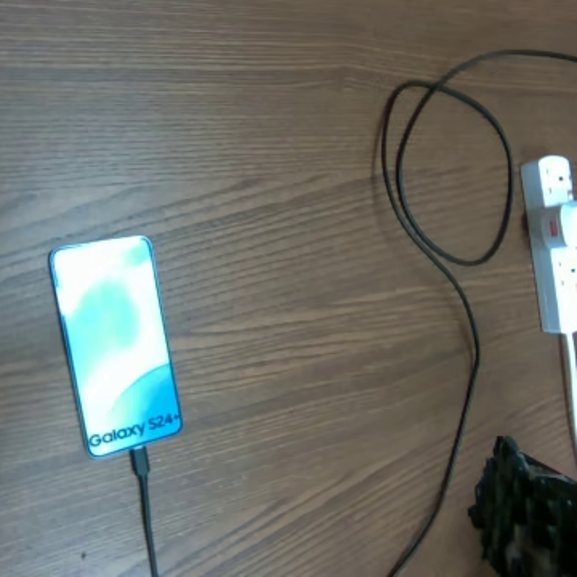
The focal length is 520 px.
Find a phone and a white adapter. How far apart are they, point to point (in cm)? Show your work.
Phone: at (104, 271), depth ≈ 39.0 cm
White adapter: at (560, 217), depth ≈ 56.9 cm
Gap in the image plane ≈ 45.7 cm
Depth gap = 56.9 - 39.0 = 17.9 cm
Straight-line distance = sqrt(gap in the image plane^2 + depth gap^2) = sqrt(45.7^2 + 17.9^2) = 49.1 cm
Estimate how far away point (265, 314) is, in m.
0.458
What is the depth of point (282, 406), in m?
0.465
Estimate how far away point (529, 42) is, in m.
0.624
